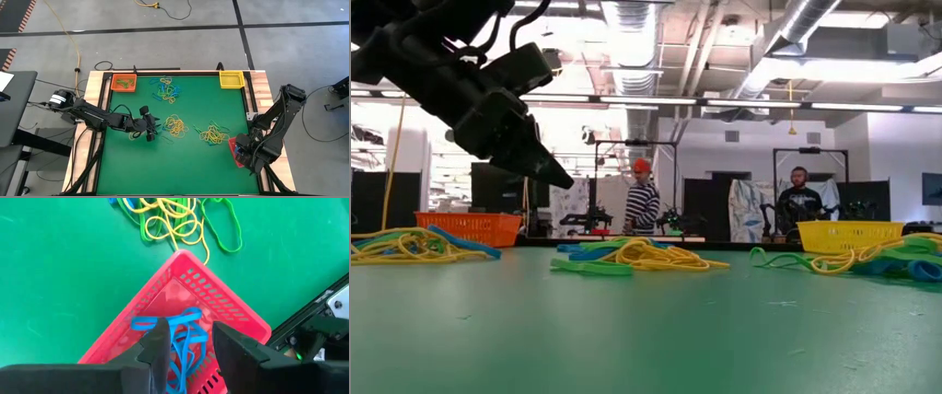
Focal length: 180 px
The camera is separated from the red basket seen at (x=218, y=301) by 17.7cm.
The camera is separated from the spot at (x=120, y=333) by 17.3cm.
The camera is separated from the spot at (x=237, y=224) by 20.6cm.
